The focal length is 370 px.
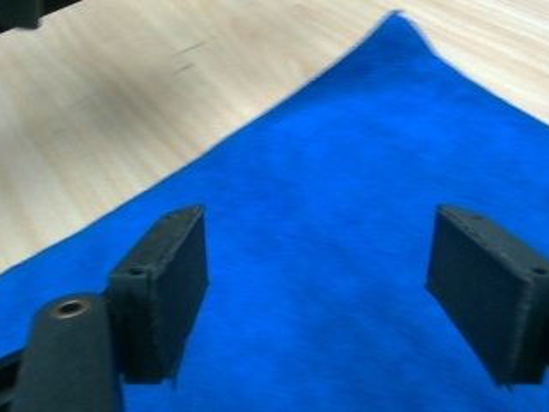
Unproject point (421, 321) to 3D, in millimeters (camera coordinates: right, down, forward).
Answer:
(65, 51, 162)

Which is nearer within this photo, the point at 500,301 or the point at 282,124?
the point at 500,301

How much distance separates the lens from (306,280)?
0.179 m

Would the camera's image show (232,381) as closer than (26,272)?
Yes

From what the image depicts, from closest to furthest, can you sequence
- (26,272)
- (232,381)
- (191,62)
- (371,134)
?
(232,381), (26,272), (371,134), (191,62)

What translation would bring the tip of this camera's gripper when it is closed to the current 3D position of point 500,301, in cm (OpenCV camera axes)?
(3.3, 1.3, -3.9)

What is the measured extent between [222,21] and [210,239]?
0.214 meters

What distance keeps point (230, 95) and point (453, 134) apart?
0.149 meters

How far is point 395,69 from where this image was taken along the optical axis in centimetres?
25.5

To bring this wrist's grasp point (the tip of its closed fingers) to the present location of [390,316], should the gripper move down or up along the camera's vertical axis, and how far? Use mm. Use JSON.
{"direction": "down", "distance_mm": 43}

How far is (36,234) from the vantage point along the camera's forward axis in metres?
0.213

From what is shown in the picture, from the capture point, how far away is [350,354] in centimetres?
15.8

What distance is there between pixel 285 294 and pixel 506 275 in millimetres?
116

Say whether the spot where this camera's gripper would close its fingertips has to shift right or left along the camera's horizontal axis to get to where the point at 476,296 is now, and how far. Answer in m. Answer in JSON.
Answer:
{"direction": "right", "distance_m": 0.032}

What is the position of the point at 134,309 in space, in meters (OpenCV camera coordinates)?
(-0.025, 0.019, 0.068)

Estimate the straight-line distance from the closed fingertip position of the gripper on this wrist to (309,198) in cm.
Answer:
9.4

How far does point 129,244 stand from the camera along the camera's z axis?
200mm

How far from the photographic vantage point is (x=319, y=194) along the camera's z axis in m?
0.206

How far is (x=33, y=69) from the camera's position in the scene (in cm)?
30.7

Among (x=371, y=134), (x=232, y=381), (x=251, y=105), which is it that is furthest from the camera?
(x=251, y=105)

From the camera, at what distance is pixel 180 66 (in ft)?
0.948

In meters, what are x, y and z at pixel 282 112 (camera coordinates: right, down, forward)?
(0.005, -0.062, 0.245)

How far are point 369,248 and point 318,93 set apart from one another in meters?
0.119

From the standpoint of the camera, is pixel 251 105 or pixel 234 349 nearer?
pixel 234 349

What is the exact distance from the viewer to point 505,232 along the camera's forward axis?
0.083 meters

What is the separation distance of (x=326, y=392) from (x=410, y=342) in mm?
42

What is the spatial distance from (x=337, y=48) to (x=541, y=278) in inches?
10.01
